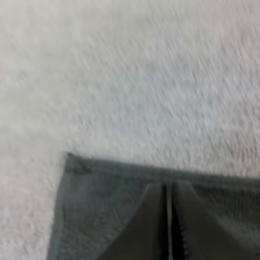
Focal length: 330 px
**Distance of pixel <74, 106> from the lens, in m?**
Its depth is about 0.225 m.

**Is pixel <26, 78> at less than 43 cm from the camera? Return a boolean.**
true

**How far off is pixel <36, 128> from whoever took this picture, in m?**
It's roughly 0.237 m from the lens.

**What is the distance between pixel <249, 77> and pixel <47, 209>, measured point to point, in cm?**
Roughly 14.7 cm.

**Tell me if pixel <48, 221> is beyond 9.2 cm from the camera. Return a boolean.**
true

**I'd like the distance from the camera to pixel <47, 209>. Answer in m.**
It's roughly 0.217 m from the lens.

